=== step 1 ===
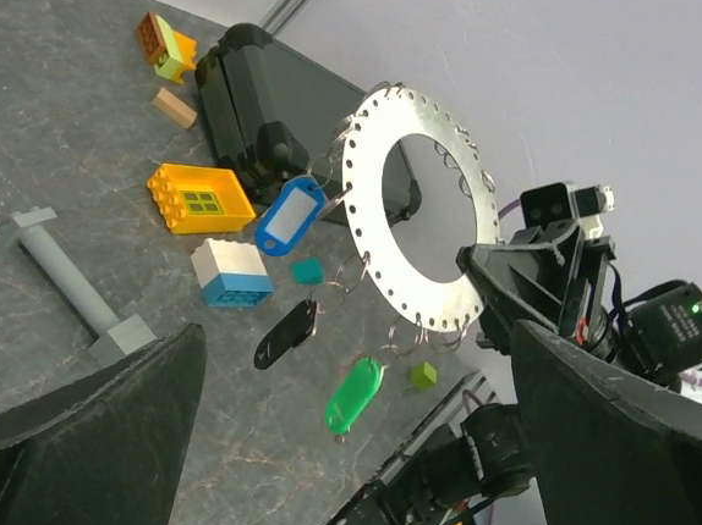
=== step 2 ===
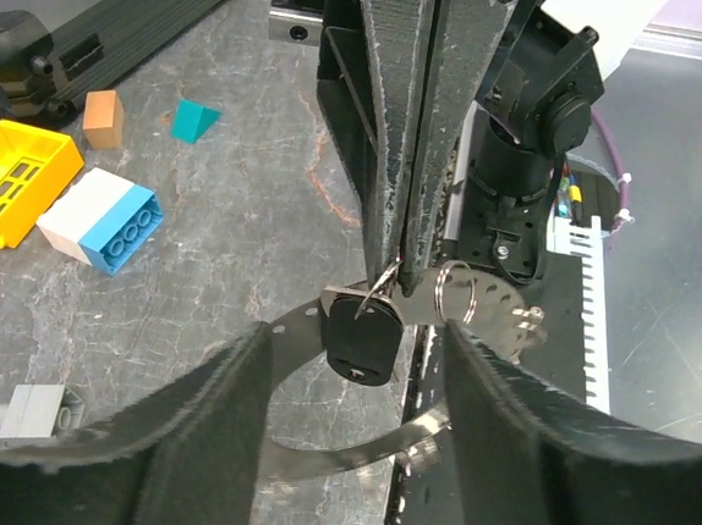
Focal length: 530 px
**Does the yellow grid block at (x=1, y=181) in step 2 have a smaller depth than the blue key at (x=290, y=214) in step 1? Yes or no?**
No

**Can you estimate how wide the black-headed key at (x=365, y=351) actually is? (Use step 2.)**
0.022m

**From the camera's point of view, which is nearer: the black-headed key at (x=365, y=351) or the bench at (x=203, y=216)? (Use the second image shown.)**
The black-headed key

